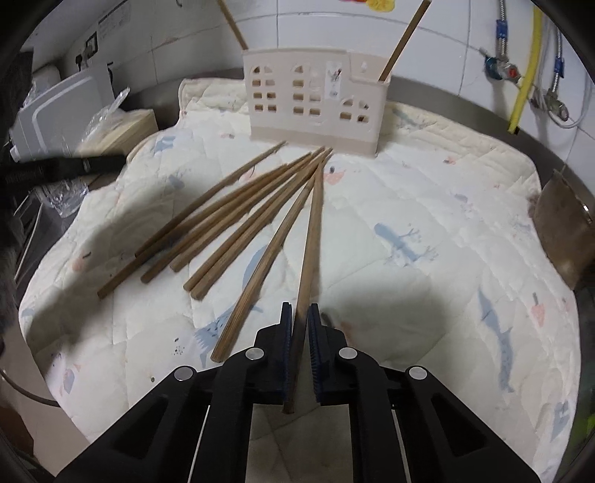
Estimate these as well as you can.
3D distance between the pale quilted cloth at (428, 230) and the cream plastic utensil holder at (312, 107) (cm): 20.0
depth to the cream plastic utensil holder at (312, 107) (cm): 24.7
est. distance pixel (342, 125) to pixel (163, 366) (cm): 30.7
farthest of the pale quilted cloth at (428, 230) and pixel (233, 75): pixel (233, 75)
distance camera to pixel (342, 125) (cm): 25.4
lens-to-pixel (111, 261) distance (cm): 16.8
